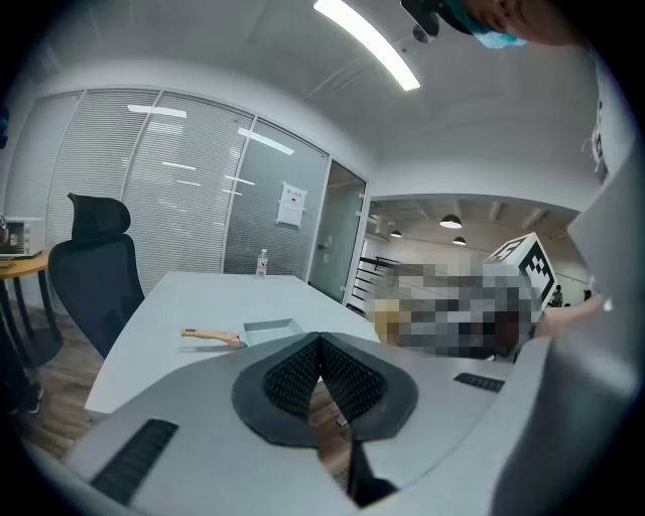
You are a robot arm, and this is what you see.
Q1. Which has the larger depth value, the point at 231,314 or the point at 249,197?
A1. point at 249,197

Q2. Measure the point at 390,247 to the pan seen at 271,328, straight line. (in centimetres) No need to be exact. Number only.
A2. 297

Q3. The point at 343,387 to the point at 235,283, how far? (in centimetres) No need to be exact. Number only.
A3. 84

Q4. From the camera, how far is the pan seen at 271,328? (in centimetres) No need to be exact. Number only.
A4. 45

